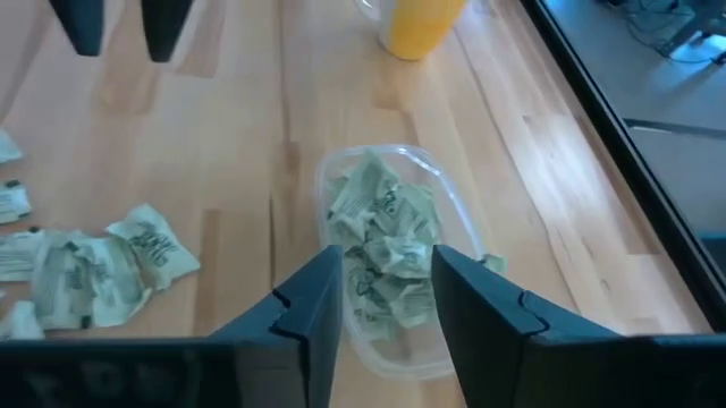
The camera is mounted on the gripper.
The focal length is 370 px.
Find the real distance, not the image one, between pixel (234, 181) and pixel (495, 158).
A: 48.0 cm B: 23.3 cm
B

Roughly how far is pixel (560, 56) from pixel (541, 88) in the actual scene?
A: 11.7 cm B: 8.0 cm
B

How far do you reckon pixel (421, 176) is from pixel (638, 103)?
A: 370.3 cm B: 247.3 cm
B

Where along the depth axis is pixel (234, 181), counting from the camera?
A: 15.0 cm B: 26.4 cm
B

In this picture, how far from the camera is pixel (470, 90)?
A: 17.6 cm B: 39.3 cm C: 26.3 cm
B

